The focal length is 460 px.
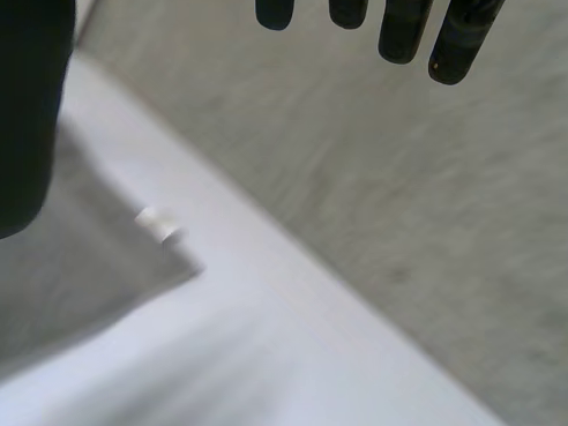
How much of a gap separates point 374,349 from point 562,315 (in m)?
0.256

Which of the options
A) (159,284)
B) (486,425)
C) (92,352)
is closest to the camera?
(92,352)

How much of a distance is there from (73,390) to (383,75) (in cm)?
57.2

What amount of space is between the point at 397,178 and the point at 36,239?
0.495 meters

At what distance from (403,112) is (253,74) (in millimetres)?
262

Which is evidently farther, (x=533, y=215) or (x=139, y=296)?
(x=533, y=215)

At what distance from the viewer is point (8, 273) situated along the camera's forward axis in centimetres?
33.5

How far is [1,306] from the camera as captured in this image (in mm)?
312

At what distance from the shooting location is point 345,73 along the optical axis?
697mm

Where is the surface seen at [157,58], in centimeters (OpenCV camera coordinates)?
(-24.3, -29.7, 84.5)

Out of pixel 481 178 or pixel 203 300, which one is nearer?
pixel 203 300

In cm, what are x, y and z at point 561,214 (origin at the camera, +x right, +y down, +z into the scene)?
(35.8, 0.1, 60.4)

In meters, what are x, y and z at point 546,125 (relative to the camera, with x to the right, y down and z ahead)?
(0.339, -0.114, 0.596)

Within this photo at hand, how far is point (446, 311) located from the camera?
0.681m

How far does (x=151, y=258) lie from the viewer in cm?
44.9

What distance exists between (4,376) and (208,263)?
0.252m

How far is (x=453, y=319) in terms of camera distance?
0.679 metres

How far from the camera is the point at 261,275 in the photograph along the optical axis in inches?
22.12

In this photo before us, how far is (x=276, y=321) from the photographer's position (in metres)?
0.503

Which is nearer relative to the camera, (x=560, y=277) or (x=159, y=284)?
(x=159, y=284)

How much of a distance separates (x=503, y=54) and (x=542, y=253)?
268mm

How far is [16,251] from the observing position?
1.165ft

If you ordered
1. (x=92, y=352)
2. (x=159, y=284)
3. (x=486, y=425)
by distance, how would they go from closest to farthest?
(x=92, y=352)
(x=159, y=284)
(x=486, y=425)
